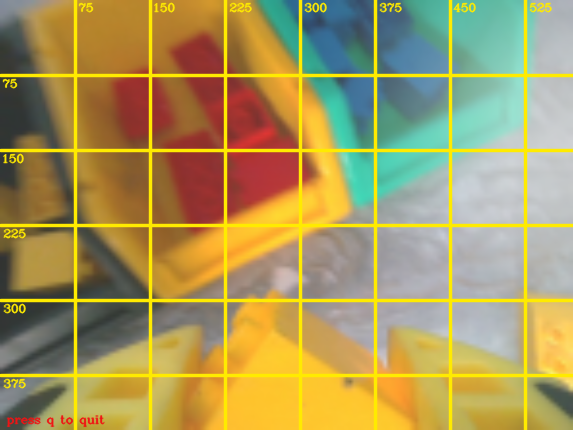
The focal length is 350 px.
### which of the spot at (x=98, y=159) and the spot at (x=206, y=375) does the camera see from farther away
spot at (x=98, y=159)

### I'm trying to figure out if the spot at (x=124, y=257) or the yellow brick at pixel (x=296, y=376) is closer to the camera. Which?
yellow brick at pixel (x=296, y=376)

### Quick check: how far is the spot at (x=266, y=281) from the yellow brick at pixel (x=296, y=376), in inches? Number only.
6.2

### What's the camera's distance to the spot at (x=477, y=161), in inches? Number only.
9.4

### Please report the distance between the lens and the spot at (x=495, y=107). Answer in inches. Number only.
8.1

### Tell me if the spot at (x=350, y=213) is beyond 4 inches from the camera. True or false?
True

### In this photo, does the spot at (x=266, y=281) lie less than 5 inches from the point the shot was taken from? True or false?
False

